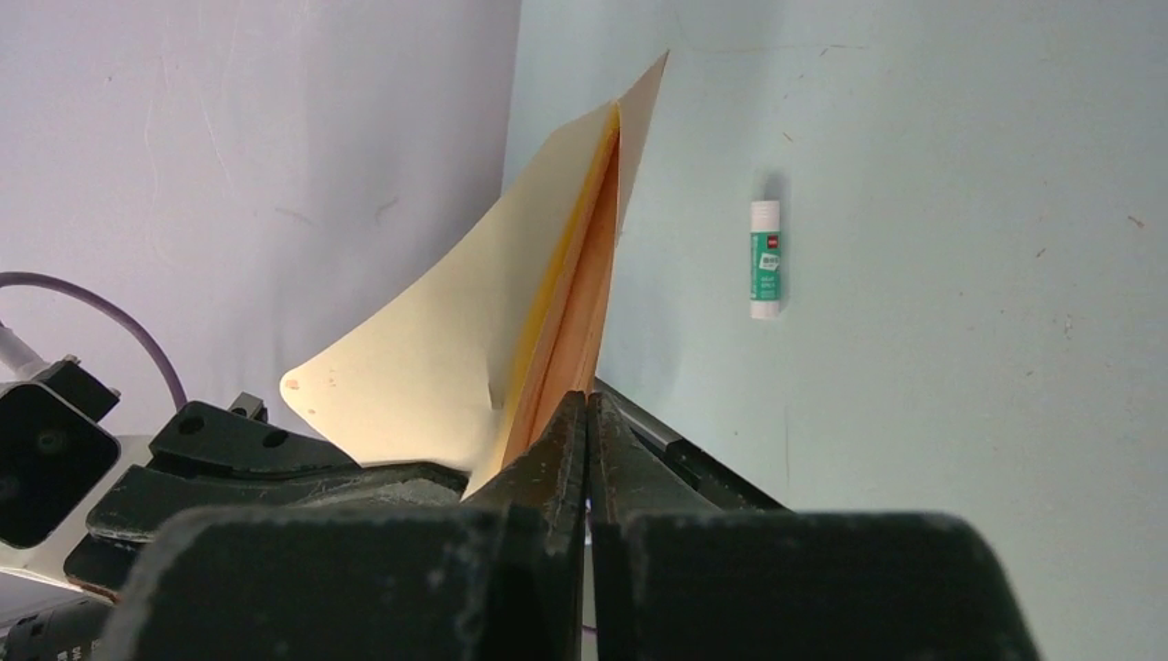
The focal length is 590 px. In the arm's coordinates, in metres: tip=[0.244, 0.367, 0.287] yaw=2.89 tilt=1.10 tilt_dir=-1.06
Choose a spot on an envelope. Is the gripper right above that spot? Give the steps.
Envelope: at (440, 384)
Spot straight below the gripper: (1006, 308)
Error right in the picture ≈ -0.024 m
Error up in the picture ≈ 0.004 m
Picture right, in the arm's axes = (cos(yaw), sin(yaw)) = (cos(2.89), sin(2.89)) = (-0.969, 0.249)
Picture up, in the arm's axes = (-sin(yaw), cos(yaw)) = (-0.249, -0.969)
Move = error right × picture right + error up × picture up = -0.024 × (-0.969, 0.249) + 0.004 × (-0.249, -0.969) = (0.022, -0.010) m
Target = tip + move = (0.244, 0.367) + (0.022, -0.010) = (0.266, 0.357) m
Length of the move = √(0.022² + (-0.010)²) = 0.024 m
Lined up (within 0.02 m)? 0.024 ≥ 0.02, so no
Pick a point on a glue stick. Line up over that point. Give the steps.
Glue stick: at (765, 210)
Spot straight below the gripper: (1006, 308)
Error right in the picture ≈ -0.143 m
Error up in the picture ≈ 0.053 m
Picture right, in the arm's axes = (cos(yaw), sin(yaw)) = (cos(2.89), sin(2.89)) = (-0.969, 0.249)
Picture up, in the arm's axes = (-sin(yaw), cos(yaw)) = (-0.249, -0.969)
Move = error right × picture right + error up × picture up = -0.143 × (-0.969, 0.249) + 0.053 × (-0.249, -0.969) = (0.125, -0.087) m
Target = tip + move = (0.244, 0.367) + (0.125, -0.087) = (0.369, 0.280) m
Length of the move = √(0.125² + (-0.087)²) = 0.152 m
Lined up before moving (within 0.02 m)? 0.152 ≥ 0.02, so no
